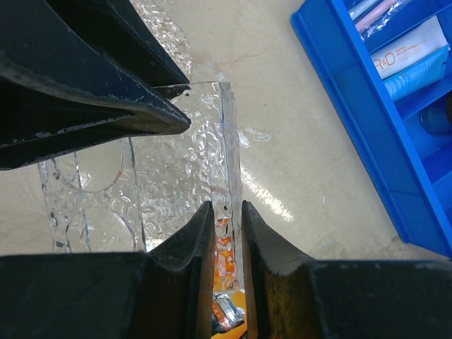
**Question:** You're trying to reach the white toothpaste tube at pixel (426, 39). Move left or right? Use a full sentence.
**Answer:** In the photo, the white toothpaste tube at pixel (426, 39) is found to the right of the gripper.

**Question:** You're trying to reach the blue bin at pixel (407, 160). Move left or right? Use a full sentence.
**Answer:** In the photo, the blue bin is found to the right of the gripper.

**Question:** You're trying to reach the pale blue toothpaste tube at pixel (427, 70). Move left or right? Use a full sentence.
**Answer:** In the photo, the pale blue toothpaste tube at pixel (427, 70) is found to the right of the gripper.

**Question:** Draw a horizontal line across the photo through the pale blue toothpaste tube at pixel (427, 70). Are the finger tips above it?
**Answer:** No.

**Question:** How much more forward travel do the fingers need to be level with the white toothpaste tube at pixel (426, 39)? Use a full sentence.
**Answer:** Counting only the direction the gripper points, the white toothpaste tube at pixel (426, 39) is ahead of the jaw tips by 27.1 cm.

